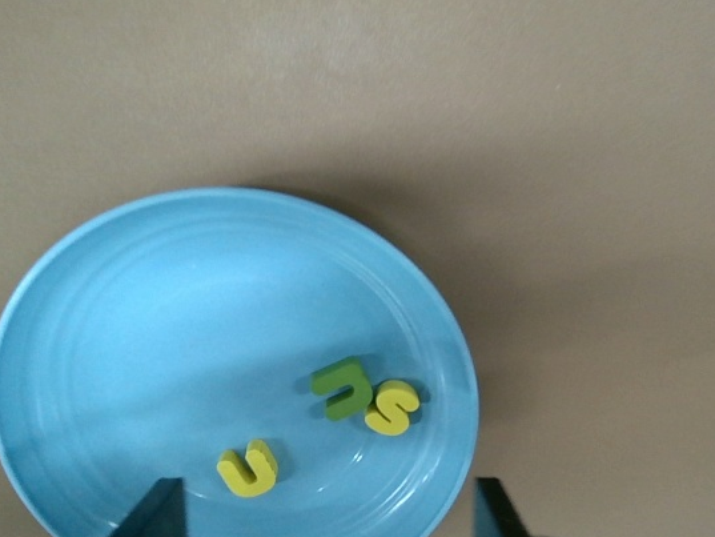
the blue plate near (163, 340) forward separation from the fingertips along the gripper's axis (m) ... 0.058
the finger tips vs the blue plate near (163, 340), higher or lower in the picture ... lower
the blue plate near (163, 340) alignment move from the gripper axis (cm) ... 7.5 to the left; 3.9 up
